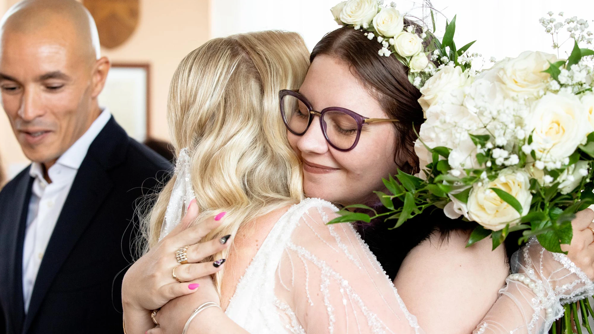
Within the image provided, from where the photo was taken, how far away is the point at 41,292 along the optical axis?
231cm

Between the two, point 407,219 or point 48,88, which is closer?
point 407,219

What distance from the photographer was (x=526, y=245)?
4.75ft

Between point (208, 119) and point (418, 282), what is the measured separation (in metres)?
0.82

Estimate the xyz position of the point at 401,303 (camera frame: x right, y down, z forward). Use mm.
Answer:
(260, 339, 1235)

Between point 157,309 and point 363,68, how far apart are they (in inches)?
37.0

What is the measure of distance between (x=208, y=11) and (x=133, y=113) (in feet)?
3.84

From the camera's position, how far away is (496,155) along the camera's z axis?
1069mm

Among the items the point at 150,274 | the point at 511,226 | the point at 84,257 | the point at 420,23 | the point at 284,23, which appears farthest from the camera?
the point at 284,23

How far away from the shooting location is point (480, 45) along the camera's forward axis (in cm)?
344

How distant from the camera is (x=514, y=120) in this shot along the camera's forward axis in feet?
3.68

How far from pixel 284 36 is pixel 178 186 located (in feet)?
2.10

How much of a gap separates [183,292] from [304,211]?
1.27 ft

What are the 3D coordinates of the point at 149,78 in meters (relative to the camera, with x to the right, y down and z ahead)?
(-1.36, -0.82, 4.59)

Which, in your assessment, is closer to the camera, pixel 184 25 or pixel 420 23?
pixel 420 23

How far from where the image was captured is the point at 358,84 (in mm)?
1449

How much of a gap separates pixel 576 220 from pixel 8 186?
9.32ft

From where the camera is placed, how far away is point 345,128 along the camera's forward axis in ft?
4.76

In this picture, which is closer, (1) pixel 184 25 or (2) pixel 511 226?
(2) pixel 511 226

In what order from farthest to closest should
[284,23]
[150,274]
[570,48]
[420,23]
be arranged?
[284,23] > [570,48] > [420,23] > [150,274]

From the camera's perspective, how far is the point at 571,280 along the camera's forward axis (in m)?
1.38

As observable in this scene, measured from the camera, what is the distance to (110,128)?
8.73ft

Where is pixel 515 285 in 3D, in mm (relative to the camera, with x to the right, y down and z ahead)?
(600, 325, 1367)
